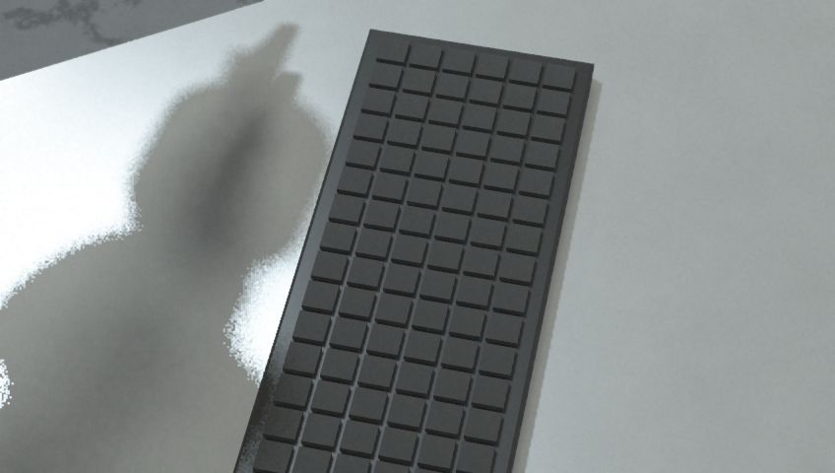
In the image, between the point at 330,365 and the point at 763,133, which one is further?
the point at 763,133

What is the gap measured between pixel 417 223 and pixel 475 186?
40 millimetres

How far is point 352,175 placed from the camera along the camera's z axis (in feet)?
3.094

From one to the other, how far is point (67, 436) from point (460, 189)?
0.790 feet

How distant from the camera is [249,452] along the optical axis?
848mm

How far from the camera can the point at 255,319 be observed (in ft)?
2.984

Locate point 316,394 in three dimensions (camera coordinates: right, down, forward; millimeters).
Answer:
(-49, 77, 863)

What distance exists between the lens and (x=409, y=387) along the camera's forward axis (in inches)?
34.07

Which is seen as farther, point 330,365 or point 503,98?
point 503,98

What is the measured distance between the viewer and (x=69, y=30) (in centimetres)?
209.5

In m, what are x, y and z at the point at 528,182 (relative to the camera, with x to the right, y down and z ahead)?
(0.059, -0.029, 0.940)

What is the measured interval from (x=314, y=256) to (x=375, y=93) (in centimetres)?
11.3

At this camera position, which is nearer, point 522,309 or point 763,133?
point 522,309

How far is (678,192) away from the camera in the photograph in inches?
37.70

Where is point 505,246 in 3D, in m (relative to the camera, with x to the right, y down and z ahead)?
(0.046, 0.005, 0.919)

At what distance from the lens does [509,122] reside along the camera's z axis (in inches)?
37.98

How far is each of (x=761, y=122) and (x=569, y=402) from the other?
0.215 metres

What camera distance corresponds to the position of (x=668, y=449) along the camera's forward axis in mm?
864

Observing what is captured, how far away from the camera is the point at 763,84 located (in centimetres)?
100.3

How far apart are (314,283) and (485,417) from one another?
11.7cm

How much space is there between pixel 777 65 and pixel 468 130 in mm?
190
